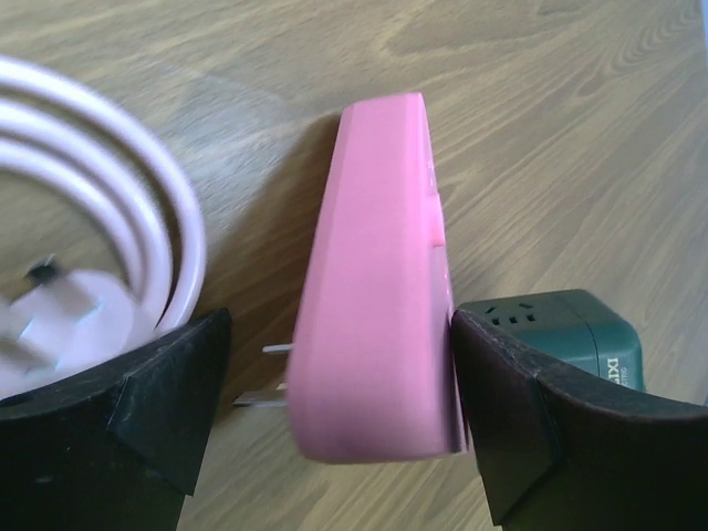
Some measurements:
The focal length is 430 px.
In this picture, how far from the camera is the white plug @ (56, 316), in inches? I'd say 4.7 inches.
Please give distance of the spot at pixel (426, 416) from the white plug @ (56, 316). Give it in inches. It's about 4.0 inches.
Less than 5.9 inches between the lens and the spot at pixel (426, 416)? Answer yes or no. Yes
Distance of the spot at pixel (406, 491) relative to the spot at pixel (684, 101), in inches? Looks like 17.7 inches.
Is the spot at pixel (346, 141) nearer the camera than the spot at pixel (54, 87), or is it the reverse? That would be the spot at pixel (54, 87).
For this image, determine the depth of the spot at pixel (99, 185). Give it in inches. I'd estimate 5.0 inches.
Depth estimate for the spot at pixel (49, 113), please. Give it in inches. Maybe 4.7 inches.
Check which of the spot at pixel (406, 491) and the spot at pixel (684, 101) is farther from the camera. That's the spot at pixel (684, 101).
